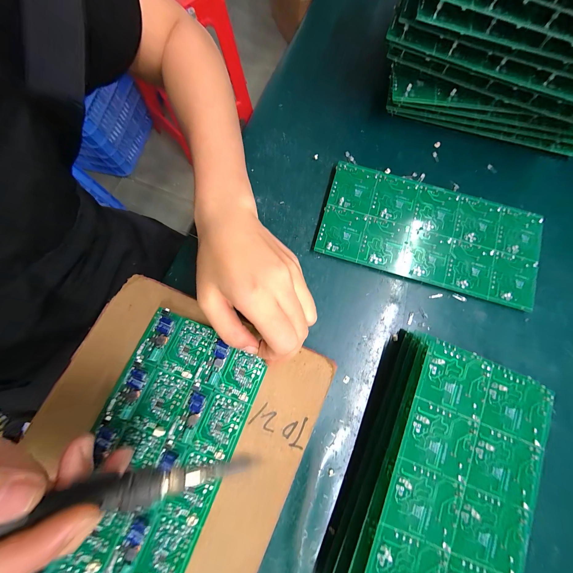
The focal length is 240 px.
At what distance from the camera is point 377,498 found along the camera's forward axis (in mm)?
189

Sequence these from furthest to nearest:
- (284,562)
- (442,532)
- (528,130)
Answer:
(528,130), (284,562), (442,532)

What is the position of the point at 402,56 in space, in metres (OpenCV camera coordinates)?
(0.114, -0.226, 0.239)

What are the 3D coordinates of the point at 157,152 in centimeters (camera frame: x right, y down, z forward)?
(-61.7, -64.1, 116.0)

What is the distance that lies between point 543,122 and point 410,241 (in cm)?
19.3

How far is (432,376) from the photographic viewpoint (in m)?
0.192

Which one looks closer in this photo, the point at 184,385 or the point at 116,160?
the point at 184,385

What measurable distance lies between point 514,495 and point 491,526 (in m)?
0.028

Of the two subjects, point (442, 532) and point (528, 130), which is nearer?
point (442, 532)

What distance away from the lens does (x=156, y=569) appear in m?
0.173

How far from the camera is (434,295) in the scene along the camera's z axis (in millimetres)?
249

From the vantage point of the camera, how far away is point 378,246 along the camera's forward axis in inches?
9.87

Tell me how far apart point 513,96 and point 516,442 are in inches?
12.34

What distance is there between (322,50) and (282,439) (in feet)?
1.617

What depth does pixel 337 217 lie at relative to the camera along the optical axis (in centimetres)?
25.5

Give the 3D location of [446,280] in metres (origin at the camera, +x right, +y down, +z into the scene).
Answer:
(0.162, -0.006, 0.246)

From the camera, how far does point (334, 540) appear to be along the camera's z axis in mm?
203

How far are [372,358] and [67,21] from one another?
0.335 m

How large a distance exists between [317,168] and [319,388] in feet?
0.765

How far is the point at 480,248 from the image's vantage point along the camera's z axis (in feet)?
0.827

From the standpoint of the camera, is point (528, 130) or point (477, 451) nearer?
point (477, 451)

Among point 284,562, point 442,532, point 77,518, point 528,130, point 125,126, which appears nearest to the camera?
point 77,518

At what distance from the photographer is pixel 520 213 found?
0.259 m
